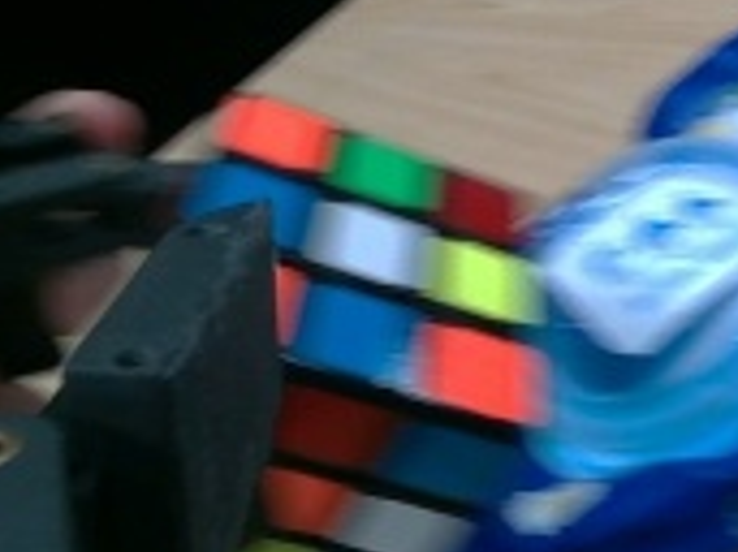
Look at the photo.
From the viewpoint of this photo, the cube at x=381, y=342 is 15.5 cm away.
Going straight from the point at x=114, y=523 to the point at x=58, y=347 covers 14.4 cm.
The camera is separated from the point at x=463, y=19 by 48.1 cm.
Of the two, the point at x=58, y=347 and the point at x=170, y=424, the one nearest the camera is the point at x=170, y=424.
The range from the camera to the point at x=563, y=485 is 22.4 cm.
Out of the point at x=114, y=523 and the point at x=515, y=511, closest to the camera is the point at x=114, y=523.
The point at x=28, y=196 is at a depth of 18.7 cm.
